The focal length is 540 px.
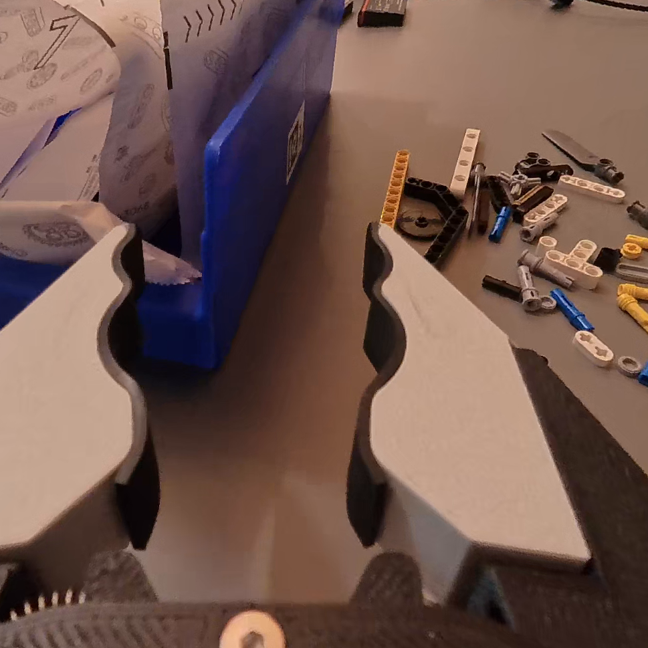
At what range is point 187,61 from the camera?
0.163m

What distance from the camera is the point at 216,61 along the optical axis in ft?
0.577

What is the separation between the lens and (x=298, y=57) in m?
0.221

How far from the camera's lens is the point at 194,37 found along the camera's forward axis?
162 mm

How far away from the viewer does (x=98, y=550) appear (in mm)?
67

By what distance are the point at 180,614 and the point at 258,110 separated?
0.150m

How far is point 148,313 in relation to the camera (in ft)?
0.546

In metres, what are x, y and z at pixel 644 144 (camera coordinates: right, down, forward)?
(0.186, -0.108, 0.335)

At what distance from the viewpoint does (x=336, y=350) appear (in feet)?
0.734

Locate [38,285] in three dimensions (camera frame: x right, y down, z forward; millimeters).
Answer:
(-97, -13, 170)

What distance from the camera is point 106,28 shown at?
0.140m

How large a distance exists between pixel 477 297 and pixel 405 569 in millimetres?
195

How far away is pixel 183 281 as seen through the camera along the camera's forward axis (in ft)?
0.547

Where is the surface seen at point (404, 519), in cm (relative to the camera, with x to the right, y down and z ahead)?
(1.0, 2.5, 7.3)
